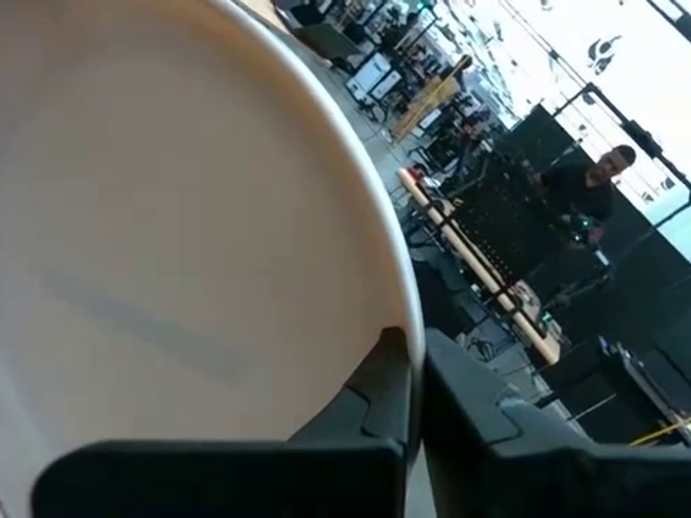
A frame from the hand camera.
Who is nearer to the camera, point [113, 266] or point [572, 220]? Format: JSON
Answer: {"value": "point [113, 266]"}
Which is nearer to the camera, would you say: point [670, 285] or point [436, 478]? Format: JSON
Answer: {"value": "point [436, 478]"}
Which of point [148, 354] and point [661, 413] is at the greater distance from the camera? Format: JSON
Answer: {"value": "point [661, 413]"}
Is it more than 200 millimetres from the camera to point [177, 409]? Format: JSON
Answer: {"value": false}
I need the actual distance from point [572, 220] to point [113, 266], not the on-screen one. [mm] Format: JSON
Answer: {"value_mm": 2435}
